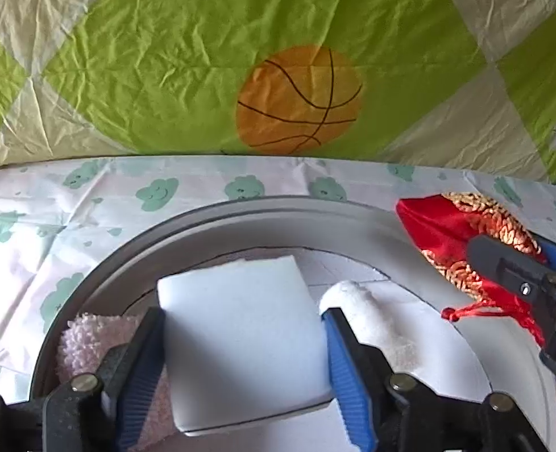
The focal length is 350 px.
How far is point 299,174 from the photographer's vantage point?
40.4cm

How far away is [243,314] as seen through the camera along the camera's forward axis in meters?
0.113

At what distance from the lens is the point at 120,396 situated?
6.6cm

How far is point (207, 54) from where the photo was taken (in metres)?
0.323

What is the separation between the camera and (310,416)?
0.579ft

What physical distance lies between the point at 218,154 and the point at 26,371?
319 mm

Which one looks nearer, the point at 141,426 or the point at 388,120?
the point at 141,426

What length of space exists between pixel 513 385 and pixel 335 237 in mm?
166

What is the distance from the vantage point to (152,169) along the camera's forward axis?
396 millimetres

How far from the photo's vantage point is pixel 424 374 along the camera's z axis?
19.7 cm

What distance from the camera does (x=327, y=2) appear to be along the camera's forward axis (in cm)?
29.6

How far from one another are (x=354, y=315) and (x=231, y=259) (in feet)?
0.347

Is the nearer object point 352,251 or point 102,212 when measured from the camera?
point 352,251

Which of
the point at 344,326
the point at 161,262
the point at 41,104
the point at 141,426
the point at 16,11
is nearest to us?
the point at 141,426

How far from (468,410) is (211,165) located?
37.9 cm

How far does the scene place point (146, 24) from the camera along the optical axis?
0.293 m

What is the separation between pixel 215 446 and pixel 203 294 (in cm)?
10.2

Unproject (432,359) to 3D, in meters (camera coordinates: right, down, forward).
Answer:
(0.107, 0.089, 0.207)

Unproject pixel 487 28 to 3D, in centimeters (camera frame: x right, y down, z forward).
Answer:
(26.1, -23.6, 31.4)

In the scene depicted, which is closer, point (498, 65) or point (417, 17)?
point (417, 17)

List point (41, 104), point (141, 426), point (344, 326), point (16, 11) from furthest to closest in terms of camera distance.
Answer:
point (41, 104)
point (16, 11)
point (344, 326)
point (141, 426)

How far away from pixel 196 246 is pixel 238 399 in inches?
6.13

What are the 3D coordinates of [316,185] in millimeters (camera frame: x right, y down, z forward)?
(44, -45, 390)
